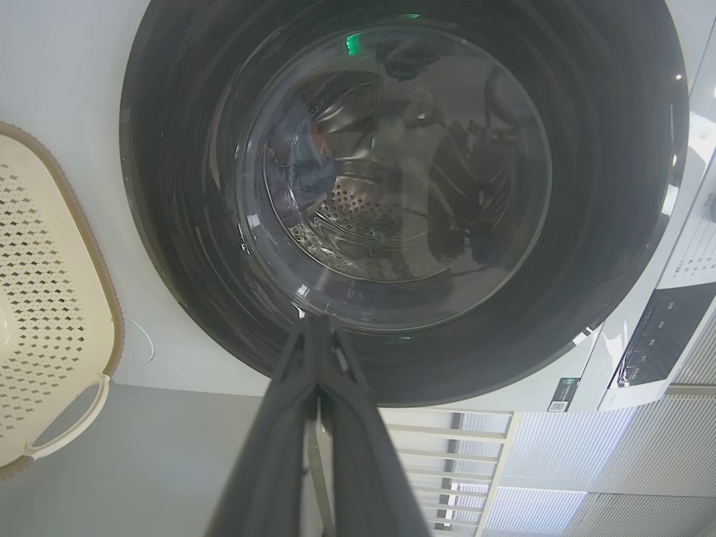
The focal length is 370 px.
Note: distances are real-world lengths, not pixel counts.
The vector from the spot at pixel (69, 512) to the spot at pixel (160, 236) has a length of 44.1 centimetres.
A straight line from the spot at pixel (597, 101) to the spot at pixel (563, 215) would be 9.3 centimetres long.
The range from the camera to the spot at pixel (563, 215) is 31.8 centimetres.
